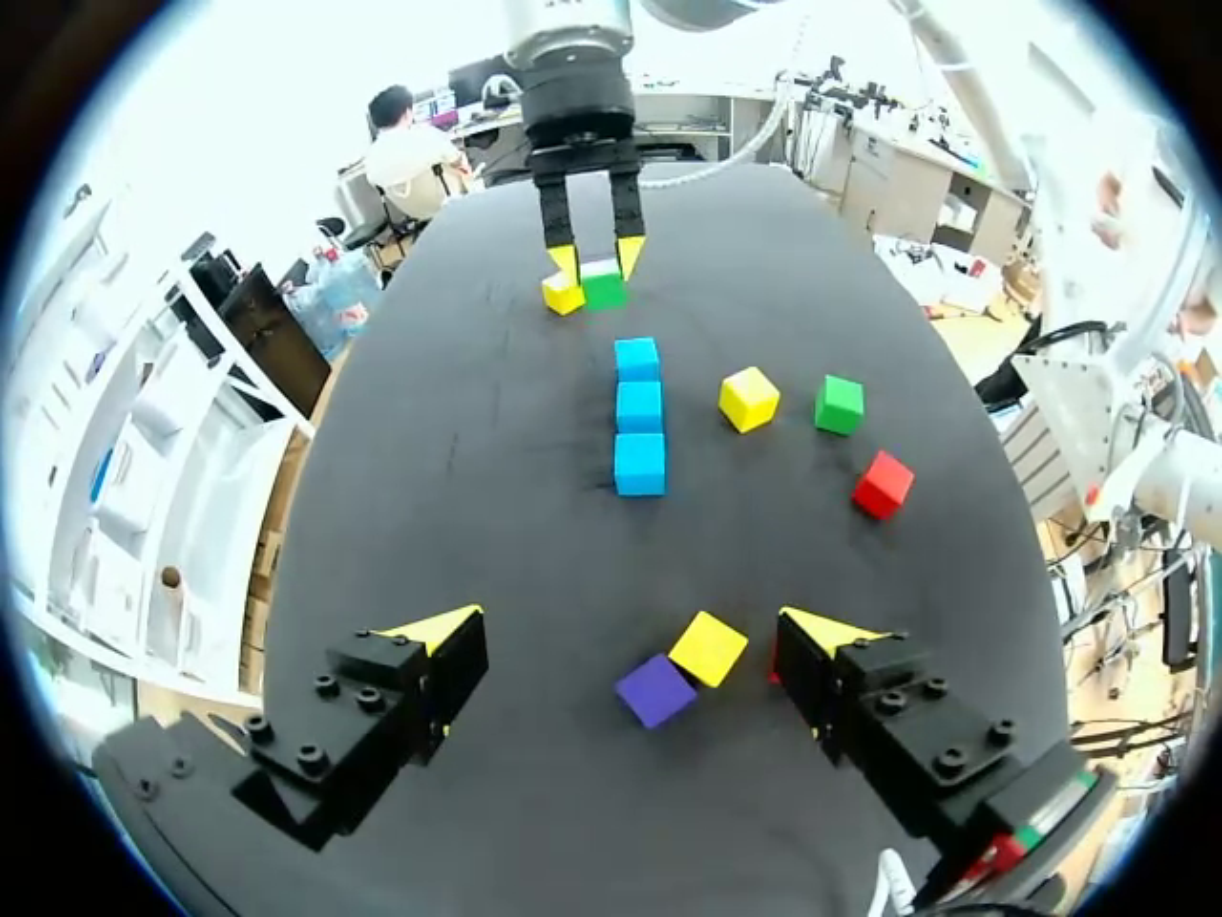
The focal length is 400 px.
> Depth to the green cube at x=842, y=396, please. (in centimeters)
26.1 centimeters
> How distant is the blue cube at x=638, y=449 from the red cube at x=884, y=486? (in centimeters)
16.4 centimeters
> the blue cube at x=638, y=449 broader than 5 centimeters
No
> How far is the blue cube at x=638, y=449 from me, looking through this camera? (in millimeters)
250 millimeters
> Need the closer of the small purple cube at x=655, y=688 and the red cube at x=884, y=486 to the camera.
The small purple cube
